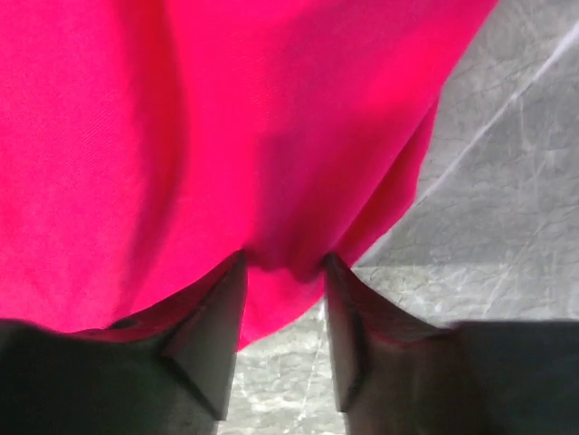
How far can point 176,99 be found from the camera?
117 millimetres

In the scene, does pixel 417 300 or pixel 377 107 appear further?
pixel 417 300

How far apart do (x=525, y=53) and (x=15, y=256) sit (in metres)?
0.21

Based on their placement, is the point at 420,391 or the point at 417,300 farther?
the point at 417,300

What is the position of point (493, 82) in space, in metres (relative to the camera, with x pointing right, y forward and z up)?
(0.063, 0.112, 0.042)

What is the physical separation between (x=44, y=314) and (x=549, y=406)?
0.657 feet

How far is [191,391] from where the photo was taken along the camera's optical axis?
74 millimetres

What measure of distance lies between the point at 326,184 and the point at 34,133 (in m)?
0.10

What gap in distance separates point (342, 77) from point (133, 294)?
0.13m

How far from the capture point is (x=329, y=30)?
10.2 cm

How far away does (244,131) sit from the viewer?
11.8cm

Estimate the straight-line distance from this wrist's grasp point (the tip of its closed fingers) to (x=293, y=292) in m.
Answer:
0.01

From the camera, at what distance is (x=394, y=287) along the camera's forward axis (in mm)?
157

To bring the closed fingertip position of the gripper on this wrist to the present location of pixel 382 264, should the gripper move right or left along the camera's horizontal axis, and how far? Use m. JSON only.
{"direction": "right", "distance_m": 0.042}

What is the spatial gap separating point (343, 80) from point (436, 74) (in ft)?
0.09

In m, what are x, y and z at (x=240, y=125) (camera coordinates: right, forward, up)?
(-0.019, 0.117, 0.030)

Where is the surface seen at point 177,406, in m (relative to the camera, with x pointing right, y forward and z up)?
(-0.023, 0.068, -0.037)

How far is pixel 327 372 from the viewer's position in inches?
7.48

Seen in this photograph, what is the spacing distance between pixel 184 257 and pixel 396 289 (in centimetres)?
9.3

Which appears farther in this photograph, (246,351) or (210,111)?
(246,351)

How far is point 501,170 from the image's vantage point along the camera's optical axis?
0.414 ft

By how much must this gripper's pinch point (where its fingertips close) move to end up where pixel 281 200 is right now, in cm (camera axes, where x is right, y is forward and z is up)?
(0.0, -2.0, 2.4)

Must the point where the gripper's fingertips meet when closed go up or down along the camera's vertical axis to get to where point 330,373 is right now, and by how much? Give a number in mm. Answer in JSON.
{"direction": "down", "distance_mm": 66}

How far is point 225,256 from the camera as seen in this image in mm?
147

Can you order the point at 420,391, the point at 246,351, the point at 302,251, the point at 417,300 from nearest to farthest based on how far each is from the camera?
the point at 420,391, the point at 302,251, the point at 417,300, the point at 246,351

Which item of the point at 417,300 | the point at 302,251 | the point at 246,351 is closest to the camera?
the point at 302,251

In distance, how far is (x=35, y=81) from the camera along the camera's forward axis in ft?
0.37
